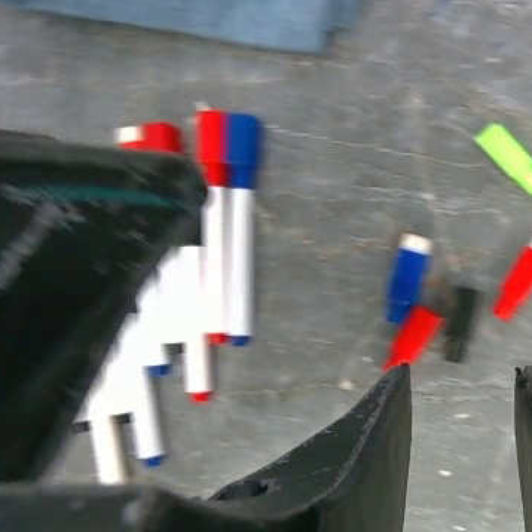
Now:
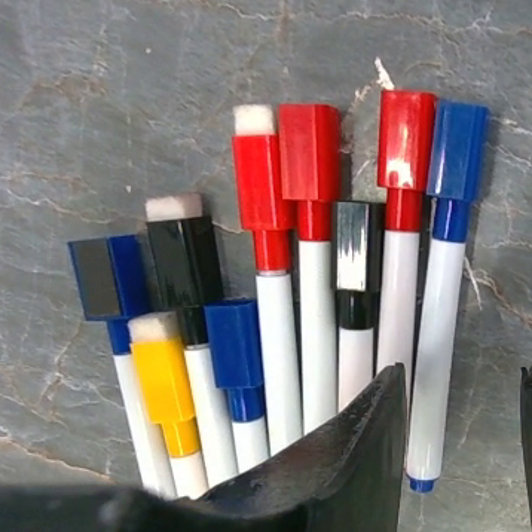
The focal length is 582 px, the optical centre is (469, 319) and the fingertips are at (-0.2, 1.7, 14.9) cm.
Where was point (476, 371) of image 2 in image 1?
[269, 269]
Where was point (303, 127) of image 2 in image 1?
[157, 134]
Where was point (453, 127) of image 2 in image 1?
[236, 125]
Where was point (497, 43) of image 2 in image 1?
[262, 88]
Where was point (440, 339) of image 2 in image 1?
[241, 246]
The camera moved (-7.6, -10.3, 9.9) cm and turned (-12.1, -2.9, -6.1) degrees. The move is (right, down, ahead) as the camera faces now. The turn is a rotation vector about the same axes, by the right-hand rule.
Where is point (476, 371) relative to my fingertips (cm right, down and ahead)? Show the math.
Same point in image 1: (269, 269)
Lens distortion: small
With the camera's turn undone = (269, 269) rotated by (12.1, 2.9, 6.1) degrees = (306, 123)
Shift in y = 123 − 371 = -248 px
Pixels from centre = 123 − 319 = -196 px
Depth = (focal length × move down − pixels from centre × move ahead) ÷ shift = (582 × (-10.3) − (-196) × 9.9) ÷ (-248) = (-5994.6 − (-1940.4)) ÷ (-248) = -4054.2 ÷ (-248) = 16.3 cm
Right of the camera = (x − centre x) × depth ÷ focal length = (476 − 469) × 16.3 ÷ 582 = 0.2 cm
Down from the camera = (y − centre y) × depth ÷ focal length = (371 − 319) × 16.3 ÷ 582 = 1.5 cm
From the fingertips = (right, down, depth) − fingertips = (0.2, 1.5, 16.3) − (-0.2, 1.7, 14.9) = (0.4, -0.2, 1.4) cm
Would closing now pinch that exact spot? maybe
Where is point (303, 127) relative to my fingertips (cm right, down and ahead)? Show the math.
Same point in image 1: (157, 134)
Lens distortion: small
With the camera's turn undone = (157, 134) rotated by (12.1, 2.9, 6.1) degrees = (194, -41)
Shift in y = -41 − 127 = -168 px
Pixels from centre = -41 − 319 = -360 px
Depth = (focal length × move down − pixels from centre × move ahead) ÷ shift = (582 × (-10.3) − (-360) × 9.9) ÷ (-168) = (-5994.6 − (-3564)) ÷ (-168) = -2430.6 ÷ (-168) = 14.5 cm
Right of the camera = (x − centre x) × depth ÷ focal length = (303 − 469) × 14.5 ÷ 582 = -4.1 cm
Down from the camera = (y − centre y) × depth ÷ focal length = (127 − 319) × 14.5 ÷ 582 = -4.8 cm
From the fingertips = (right, down, depth) − fingertips = (-4.1, -4.8, 14.5) − (-0.2, 1.7, 14.9) = (-3.9, -6.5, -0.4) cm
Would closing now pinch that exact spot? no
